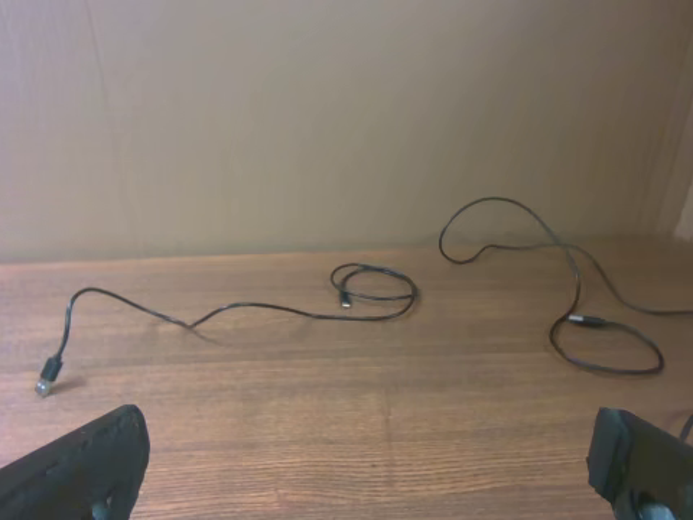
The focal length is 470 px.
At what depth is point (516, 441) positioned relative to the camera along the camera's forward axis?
0.33m

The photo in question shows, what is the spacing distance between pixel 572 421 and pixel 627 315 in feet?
0.63

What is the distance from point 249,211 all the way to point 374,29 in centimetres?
27.2

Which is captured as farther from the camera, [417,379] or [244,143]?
[244,143]

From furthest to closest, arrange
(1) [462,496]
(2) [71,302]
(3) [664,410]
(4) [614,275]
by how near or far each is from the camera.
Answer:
1. (4) [614,275]
2. (2) [71,302]
3. (3) [664,410]
4. (1) [462,496]

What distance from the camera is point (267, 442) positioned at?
0.34 metres

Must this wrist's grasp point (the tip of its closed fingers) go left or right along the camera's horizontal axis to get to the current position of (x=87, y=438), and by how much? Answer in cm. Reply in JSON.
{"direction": "left", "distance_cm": 4.8}

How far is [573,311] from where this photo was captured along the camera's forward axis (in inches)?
19.05

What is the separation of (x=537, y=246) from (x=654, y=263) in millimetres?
148

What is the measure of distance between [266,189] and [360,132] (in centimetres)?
14.1

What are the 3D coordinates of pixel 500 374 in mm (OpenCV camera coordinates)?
(133, 99, 395)

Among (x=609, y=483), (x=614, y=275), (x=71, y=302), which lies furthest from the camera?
(x=614, y=275)

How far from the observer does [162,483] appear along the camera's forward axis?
1.023 ft

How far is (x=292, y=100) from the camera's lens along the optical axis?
566 mm

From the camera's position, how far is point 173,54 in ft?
1.76

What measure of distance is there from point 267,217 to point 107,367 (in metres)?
0.28

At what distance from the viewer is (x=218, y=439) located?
0.34 meters

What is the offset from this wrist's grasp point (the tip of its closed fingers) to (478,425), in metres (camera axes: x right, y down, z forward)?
(0.093, 0.089, 0.250)

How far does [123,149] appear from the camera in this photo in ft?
1.91

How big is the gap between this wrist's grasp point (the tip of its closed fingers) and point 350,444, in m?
0.26

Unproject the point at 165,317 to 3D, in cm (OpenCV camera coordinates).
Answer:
(-18.7, 5.9, 49.8)

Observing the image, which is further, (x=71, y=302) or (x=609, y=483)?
(x=71, y=302)

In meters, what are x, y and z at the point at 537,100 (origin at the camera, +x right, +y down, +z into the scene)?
(0.245, -0.204, 0.580)

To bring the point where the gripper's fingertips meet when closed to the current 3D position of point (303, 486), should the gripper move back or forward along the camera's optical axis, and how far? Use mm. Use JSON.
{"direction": "forward", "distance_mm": 209}

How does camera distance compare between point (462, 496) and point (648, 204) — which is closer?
point (462, 496)

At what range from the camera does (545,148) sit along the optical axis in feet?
1.99

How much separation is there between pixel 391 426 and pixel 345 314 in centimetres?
16.5
